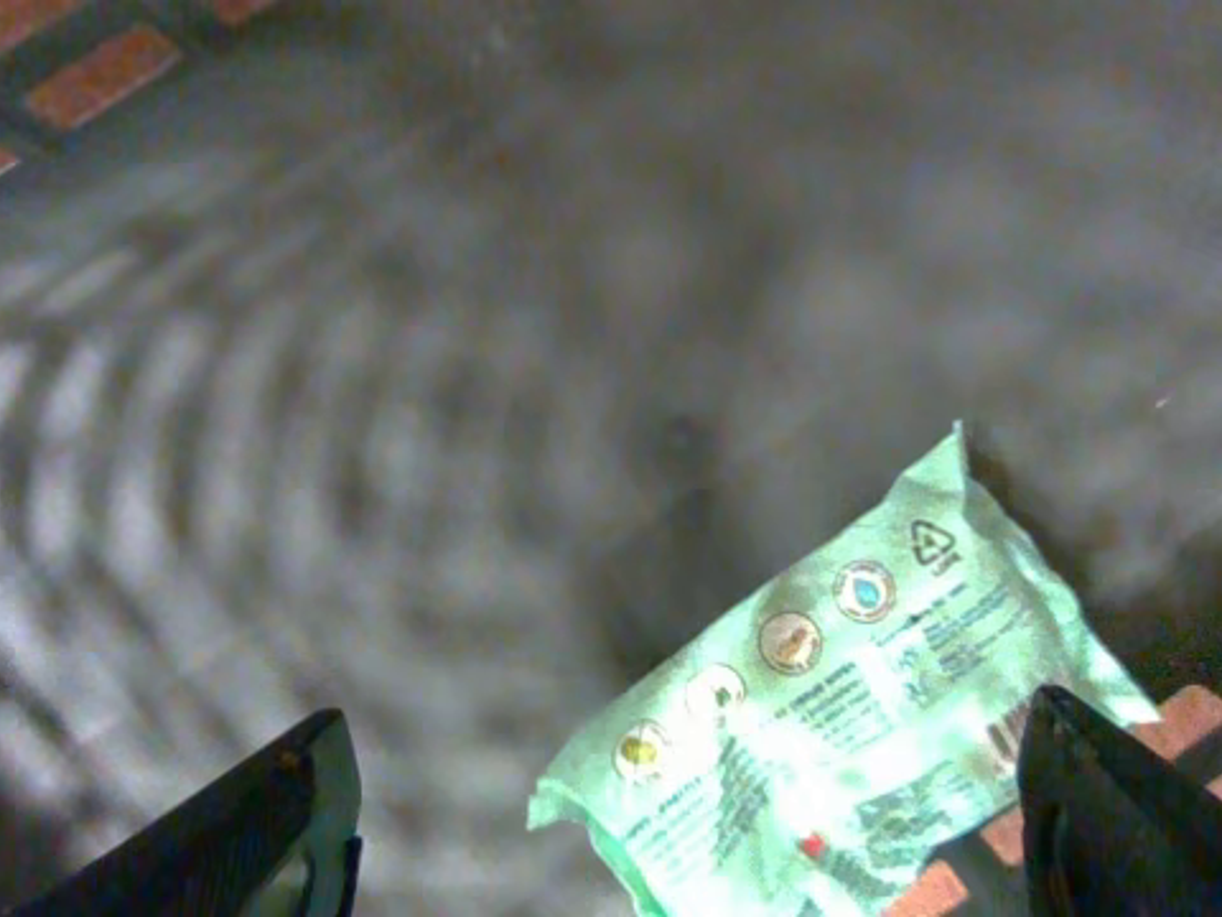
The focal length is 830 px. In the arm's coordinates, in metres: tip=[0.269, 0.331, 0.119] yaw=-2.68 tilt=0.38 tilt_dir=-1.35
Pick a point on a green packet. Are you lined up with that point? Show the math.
Green packet: at (805, 752)
Where the gripper would land: (625, 569)
Gap right in the picture ≈ 0.032 m
Gap up in the picture ≈ -0.026 m
Picture right, in the arm's axes = (cos(yaw), sin(yaw)) = (cos(-2.68), sin(-2.68)) = (-0.895, -0.445)
Picture up, in the arm's axes = (-sin(yaw), cos(yaw)) = (0.445, -0.895)
Move = gap right × picture right + gap up × picture up = 0.032 × (-0.895, -0.445) + (-0.026) × (0.445, -0.895) = (-0.040, 0.009) m
New position = tip + move = (0.269, 0.331) + (-0.040, 0.009) = (0.229, 0.340) m
Distance to move = √((-0.040)² + 0.009²) = 0.041 m
Lined up (within 0.02 m)? 0.041 ≥ 0.02, so no
